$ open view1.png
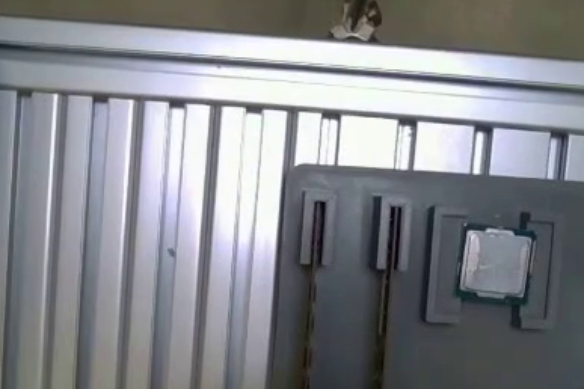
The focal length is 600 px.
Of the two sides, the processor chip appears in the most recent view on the right.
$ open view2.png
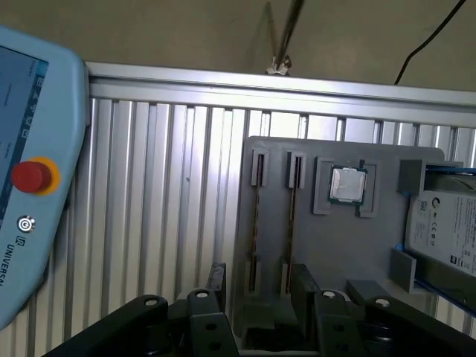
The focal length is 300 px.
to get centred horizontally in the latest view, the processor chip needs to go left.
